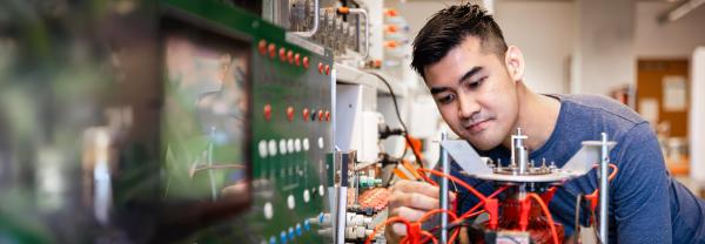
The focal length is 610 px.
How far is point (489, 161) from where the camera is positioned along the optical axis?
1161 millimetres

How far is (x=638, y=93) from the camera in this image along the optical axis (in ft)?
30.1

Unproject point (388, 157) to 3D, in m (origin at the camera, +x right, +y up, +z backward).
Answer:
(0.15, -0.15, -2.49)

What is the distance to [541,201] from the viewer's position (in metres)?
1.00

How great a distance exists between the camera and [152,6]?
0.69 meters

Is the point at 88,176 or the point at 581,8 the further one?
the point at 581,8

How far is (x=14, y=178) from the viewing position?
1.87 feet

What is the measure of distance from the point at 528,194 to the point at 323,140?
1.37 feet

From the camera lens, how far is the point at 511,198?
1.07 m

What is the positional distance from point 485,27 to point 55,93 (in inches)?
45.0

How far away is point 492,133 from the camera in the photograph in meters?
1.48

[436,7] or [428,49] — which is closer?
[428,49]

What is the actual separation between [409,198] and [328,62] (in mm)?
324

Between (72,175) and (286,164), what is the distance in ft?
1.49

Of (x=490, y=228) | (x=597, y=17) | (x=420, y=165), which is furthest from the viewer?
(x=597, y=17)

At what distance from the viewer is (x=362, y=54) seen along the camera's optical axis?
2438mm

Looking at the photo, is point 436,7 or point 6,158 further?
point 436,7

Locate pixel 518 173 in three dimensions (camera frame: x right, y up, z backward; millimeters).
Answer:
(280, -86, -1033)

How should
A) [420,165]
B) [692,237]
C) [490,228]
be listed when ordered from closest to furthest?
[490,228] → [692,237] → [420,165]

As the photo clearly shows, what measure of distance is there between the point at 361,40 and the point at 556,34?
6.94 meters

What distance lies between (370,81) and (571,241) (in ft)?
3.57

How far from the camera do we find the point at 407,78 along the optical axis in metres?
4.52

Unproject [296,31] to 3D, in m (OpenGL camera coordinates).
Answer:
(-0.16, 0.26, -1.77)
